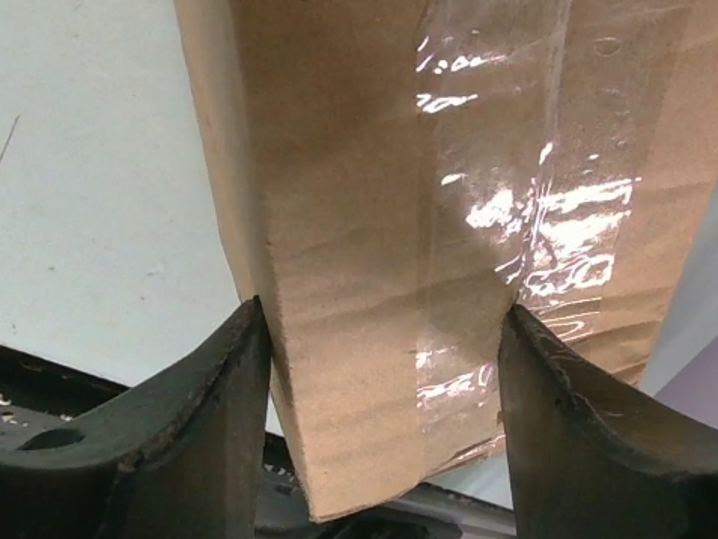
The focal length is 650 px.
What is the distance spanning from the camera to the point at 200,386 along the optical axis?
0.098 metres

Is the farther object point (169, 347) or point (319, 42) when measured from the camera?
point (169, 347)

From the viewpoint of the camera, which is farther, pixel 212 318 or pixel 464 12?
pixel 212 318

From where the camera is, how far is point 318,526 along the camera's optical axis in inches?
17.74

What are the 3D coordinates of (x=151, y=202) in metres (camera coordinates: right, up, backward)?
(-0.072, 0.023, -0.229)

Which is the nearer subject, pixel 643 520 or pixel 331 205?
pixel 643 520

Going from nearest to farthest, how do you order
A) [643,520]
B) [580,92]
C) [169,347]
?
1. [643,520]
2. [580,92]
3. [169,347]

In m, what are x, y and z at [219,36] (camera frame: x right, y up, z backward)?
(-0.017, 0.029, -0.081)

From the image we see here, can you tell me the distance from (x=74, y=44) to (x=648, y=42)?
15.3 cm

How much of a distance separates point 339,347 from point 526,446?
0.040m

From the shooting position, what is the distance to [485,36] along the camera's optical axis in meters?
0.090

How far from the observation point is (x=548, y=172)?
113mm

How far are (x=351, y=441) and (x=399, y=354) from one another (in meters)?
0.032

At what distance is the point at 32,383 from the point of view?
0.259 meters

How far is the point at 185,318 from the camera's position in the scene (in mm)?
272

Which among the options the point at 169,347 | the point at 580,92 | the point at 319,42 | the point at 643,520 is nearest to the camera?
the point at 643,520

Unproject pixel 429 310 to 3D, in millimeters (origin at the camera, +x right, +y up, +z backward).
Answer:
(14, -8, -129)

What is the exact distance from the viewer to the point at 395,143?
0.098m

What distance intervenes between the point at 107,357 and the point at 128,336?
0.012 meters

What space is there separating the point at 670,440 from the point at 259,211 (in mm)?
64

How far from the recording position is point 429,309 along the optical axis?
12.8 centimetres

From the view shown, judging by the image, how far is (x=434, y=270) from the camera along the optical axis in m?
0.121
